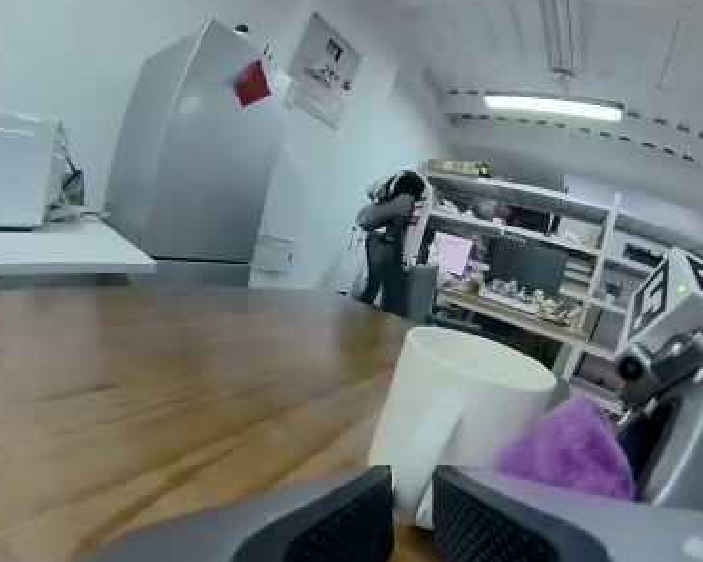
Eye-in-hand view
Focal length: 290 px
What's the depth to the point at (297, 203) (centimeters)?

Around 205.4 cm.

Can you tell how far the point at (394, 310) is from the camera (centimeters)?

Approximately 141.9 cm.

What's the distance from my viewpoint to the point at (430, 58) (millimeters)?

I'd say 2899 mm.

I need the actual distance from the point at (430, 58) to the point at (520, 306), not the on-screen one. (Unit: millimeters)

Straight line: 2976 mm.

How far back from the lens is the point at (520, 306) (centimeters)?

Depth: 201.1 cm.

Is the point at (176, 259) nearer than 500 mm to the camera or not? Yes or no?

No.

